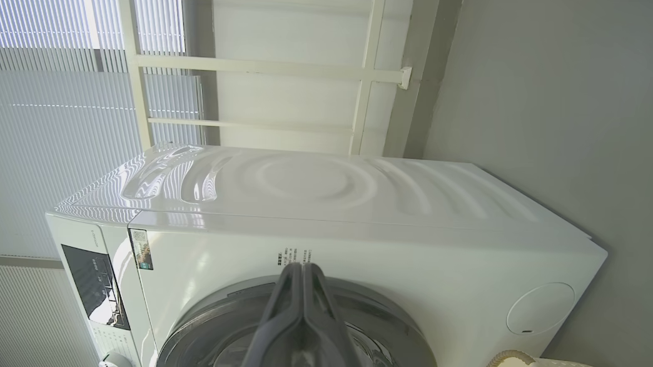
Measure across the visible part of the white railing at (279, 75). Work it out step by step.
Actual span ≈ 91.4 cm
Opposite edges: (129, 75), (410, 75)
Span in the image = 410 - 129 = 281 px
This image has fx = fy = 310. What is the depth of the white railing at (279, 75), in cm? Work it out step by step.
Depth = focal length · actual span / span in the image = 310 · 91.4 / 281 = 100.8 cm
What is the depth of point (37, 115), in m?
1.160
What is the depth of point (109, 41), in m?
1.062
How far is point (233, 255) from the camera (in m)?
0.402
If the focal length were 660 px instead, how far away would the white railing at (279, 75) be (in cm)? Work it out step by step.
Depth = focal length · actual span / span in the image = 660 · 91.4 / 281 = 214.7 cm
